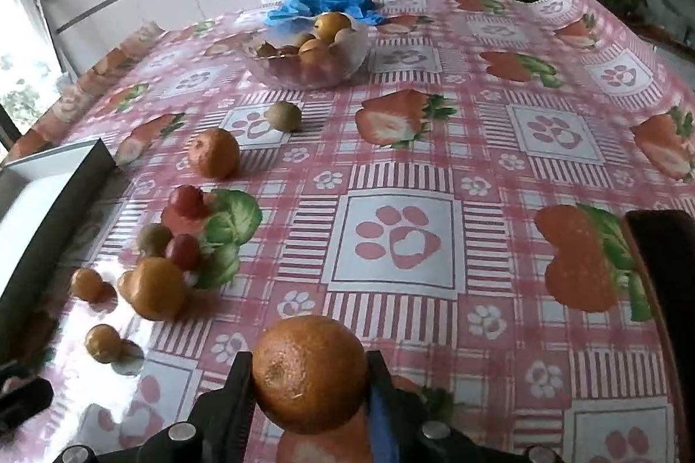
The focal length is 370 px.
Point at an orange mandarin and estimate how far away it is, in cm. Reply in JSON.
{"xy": [310, 373], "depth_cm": 9.6}
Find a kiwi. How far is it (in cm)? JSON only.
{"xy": [284, 116], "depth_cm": 26.3}
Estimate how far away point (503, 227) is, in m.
0.187
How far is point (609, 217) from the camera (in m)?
0.173
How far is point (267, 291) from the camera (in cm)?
19.7
